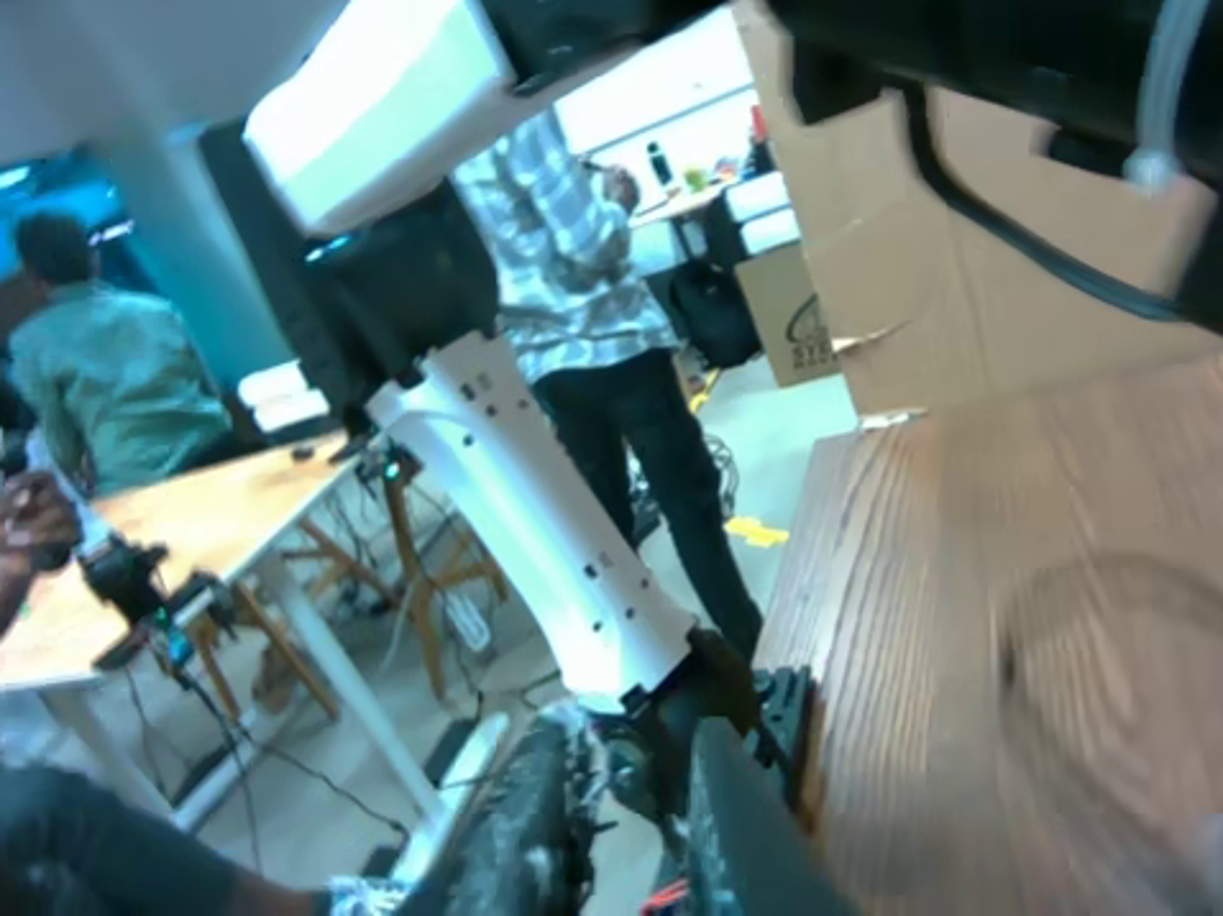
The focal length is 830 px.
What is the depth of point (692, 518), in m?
1.608
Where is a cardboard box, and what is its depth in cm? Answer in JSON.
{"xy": [776, 285], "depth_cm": 330.8}
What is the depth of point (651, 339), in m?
1.544
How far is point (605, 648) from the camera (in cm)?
40.6
